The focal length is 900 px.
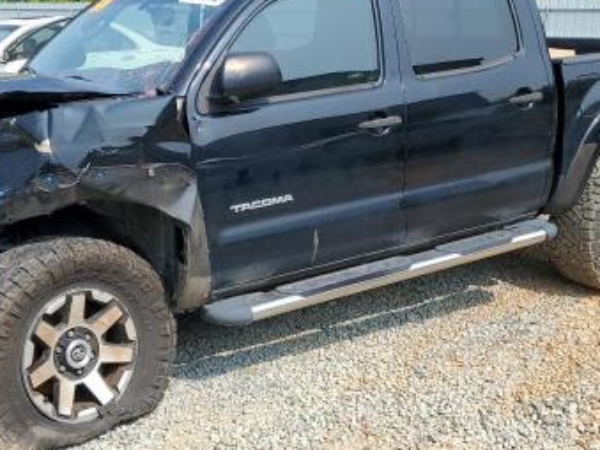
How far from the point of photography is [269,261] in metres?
4.10

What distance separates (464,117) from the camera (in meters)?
4.65

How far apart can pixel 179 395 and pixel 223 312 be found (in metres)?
0.55

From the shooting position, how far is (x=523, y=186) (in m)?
5.04

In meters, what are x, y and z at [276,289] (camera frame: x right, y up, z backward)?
(-0.11, -0.30, -4.14)

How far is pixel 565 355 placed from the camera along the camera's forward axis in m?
4.69

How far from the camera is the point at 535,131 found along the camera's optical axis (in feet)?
16.4

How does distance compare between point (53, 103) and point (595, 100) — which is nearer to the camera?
point (53, 103)

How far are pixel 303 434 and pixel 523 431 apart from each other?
0.93 m

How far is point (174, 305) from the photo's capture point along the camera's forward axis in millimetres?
4033

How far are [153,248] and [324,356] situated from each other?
1.17 m

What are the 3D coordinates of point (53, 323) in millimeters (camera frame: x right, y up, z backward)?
(-991, -396, -3559)

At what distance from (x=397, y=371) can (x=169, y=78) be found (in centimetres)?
181

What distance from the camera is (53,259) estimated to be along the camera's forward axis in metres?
3.46

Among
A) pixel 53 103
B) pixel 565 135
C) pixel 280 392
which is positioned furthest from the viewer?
pixel 565 135

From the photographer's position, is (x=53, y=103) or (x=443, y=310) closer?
(x=53, y=103)

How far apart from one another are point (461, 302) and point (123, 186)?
2584 millimetres

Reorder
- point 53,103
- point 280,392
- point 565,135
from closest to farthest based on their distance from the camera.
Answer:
point 53,103, point 280,392, point 565,135

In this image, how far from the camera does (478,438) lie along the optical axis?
12.6 feet

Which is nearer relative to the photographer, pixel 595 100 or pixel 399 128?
pixel 399 128

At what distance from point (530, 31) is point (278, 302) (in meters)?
2.28

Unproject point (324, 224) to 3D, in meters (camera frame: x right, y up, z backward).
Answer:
(0.11, 0.00, -4.22)

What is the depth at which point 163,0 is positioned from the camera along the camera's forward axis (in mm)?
4426
